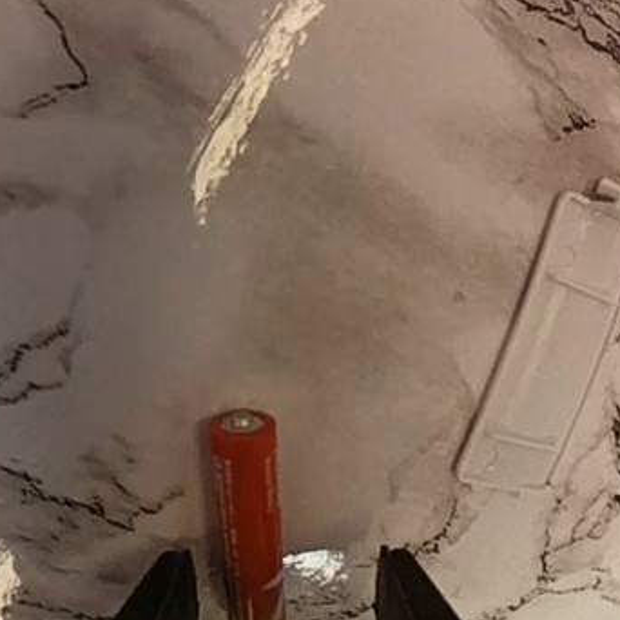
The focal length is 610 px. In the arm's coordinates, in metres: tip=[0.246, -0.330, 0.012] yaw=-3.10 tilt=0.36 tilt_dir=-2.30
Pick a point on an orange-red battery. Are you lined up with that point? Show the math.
Orange-red battery: pixel (242, 434)
Spot straight below the gripper: (286, 579)
Error right in the picture: about -0.006 m
Error up in the picture: about 0.027 m
Picture right, in the arm's axes = (cos(yaw), sin(yaw)) = (cos(-3.10), sin(-3.10)) = (-0.999, -0.042)
Picture up, in the arm's axes = (-sin(yaw), cos(yaw)) = (0.042, -0.999)
Move = error right * picture right + error up * picture up = -0.006 * (-0.999, -0.042) + 0.027 * (0.042, -0.999) = (0.007, -0.027) m
Goal = tip + move = (0.246, -0.330) + (0.007, -0.027) = (0.253, -0.357) m
Length of the move = sqrt(0.007^2 + (-0.027)^2) = 0.028 m
Lined up (within 0.02 m)? 0.028 >= 0.02, so no
